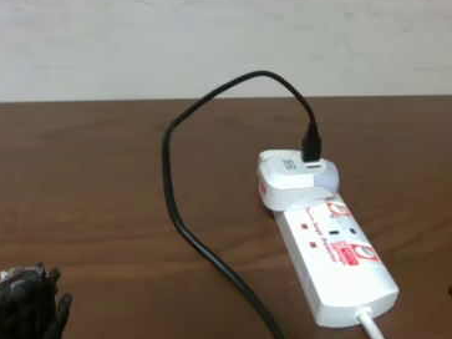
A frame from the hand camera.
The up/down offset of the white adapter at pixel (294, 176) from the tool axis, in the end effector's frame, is 0.09 m down.
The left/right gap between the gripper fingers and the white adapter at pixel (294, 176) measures 0.04 m right.
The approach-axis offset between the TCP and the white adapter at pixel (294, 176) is 0.24 m.
